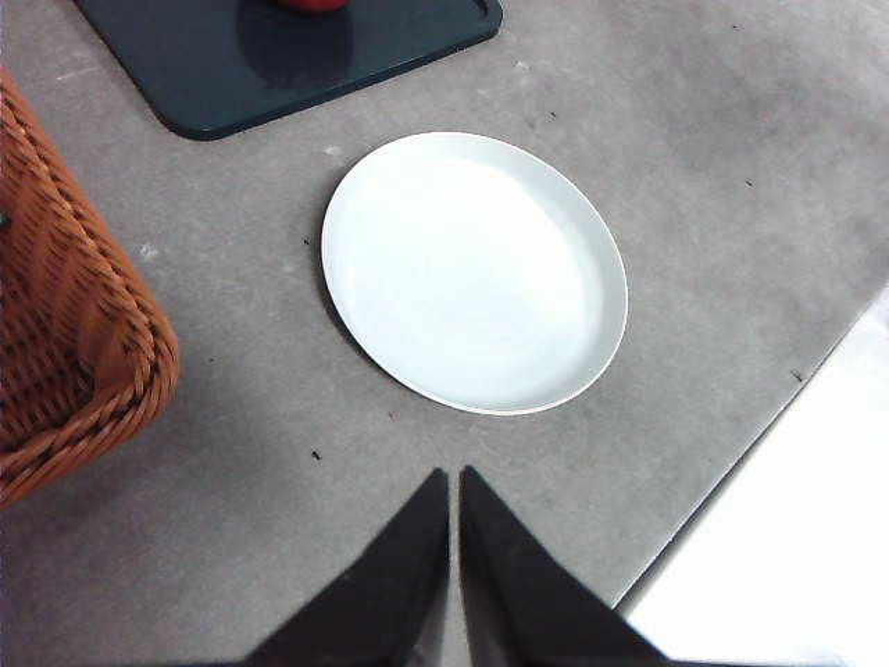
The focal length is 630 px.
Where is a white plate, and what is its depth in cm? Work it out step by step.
Position in the image: (474, 270)
Opposite edges: (361, 160), (588, 387)
Span in pixels = sqrt((588 - 361)^2 + (387 - 160)^2) = 321 px
Actual span: about 18.7 cm
Depth = focal length * actual span / span in pixels = 630 * 18.7 / 321 = 36.7 cm
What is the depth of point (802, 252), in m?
0.48
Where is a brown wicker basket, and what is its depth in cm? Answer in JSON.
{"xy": [88, 341], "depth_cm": 27.5}
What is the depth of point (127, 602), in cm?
26.3
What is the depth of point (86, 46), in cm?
36.7
